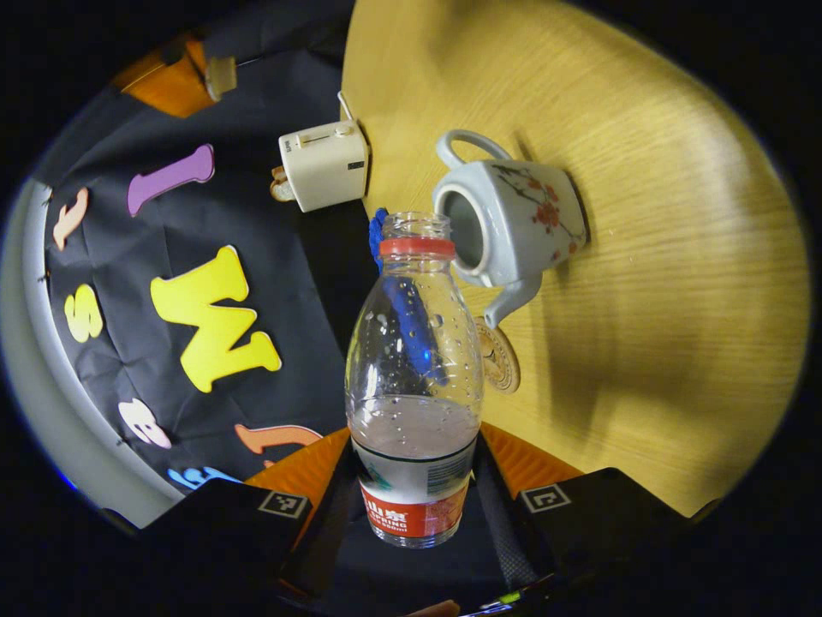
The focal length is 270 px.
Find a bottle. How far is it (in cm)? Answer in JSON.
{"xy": [414, 358], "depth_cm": 9.4}
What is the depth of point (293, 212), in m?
0.540
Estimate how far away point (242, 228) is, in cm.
51.3
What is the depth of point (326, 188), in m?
0.440
